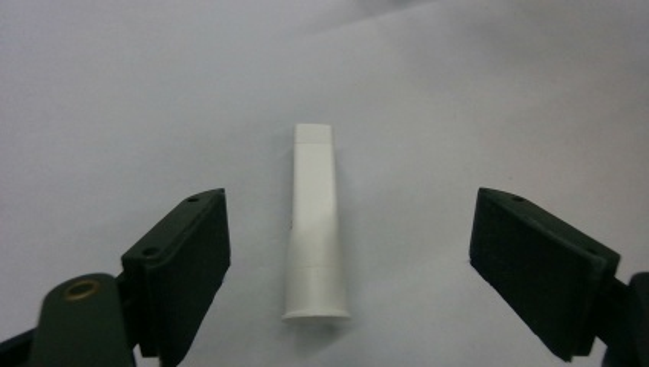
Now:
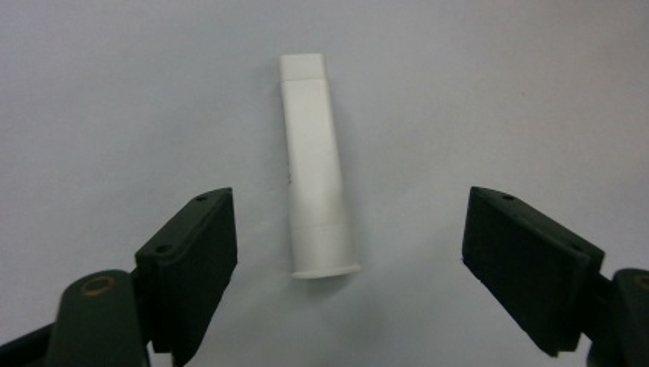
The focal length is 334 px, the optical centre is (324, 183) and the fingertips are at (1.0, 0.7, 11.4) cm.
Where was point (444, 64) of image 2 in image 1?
[439, 147]
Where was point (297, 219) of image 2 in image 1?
[293, 260]
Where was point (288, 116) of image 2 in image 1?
[296, 171]
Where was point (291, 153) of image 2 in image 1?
[295, 201]
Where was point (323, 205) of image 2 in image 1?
[319, 249]
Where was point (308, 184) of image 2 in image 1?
[307, 228]
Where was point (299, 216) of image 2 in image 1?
[295, 257]
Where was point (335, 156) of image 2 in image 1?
[334, 205]
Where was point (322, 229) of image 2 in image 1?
[316, 270]
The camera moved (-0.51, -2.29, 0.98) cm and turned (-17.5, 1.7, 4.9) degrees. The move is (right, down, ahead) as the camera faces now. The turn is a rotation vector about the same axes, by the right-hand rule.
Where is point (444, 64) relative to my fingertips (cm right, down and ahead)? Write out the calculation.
In image 1: (439, 147)
Lens distortion: small
Without the rotation = (439, 147) rotated by (17.5, -1.7, -4.9) degrees = (429, 27)
Disparity in y = 27 - 64 = -37 px
Pixels from centre = 27 - 183 = -156 px
Depth = (focal length × move down - pixels from centre × move ahead) / disparity = (334 × (-2.29) - (-156) × 0.98) / (-37) = (-764.86 - (-152.88)) / (-37) = -611.98 / (-37) = 16.5 cm
Right of the camera = (x - centre x) × depth / focal length = (444 - 324) × 16.5 / 334 = 5.9 cm
Down from the camera = (y - centre y) × depth / focal length = (64 - 183) × 16.5 / 334 = -5.9 cm
Offset = (right, down, depth) - fingertips = (5.9, -5.9, 16.5) - (1.0, 0.7, 11.4) = (4.9, -6.6, 5.1) cm
Between the fingers? no
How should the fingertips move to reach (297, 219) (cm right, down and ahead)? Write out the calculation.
In image 1: (293, 260)
Lens distortion: small
Without the rotation = (293, 260) rotated by (17.5, -1.7, -4.9) degrees = (286, 160)
Disparity in y = 160 - 219 = -59 px
Pixels from centre = 160 - 183 = -23 px
Depth = (focal length × move down - pixels from centre × move ahead) / disparity = (334 × (-2.29) - (-23) × 0.98) / (-59) = (-764.86 - (-22.54)) / (-59) = -742.32 / (-59) = 12.6 cm
Right of the camera = (x - centre x) × depth / focal length = (297 - 324) × 12.6 / 334 = -1.0 cm
Down from the camera = (y - centre y) × depth / focal length = (219 - 183) × 12.6 / 334 = 1.4 cm
Offset = (right, down, depth) - fingertips = (-1.0, 1.4, 12.6) - (1.0, 0.7, 11.4) = (-2.0, 0.7, 1.2) cm
Between the fingers? maybe
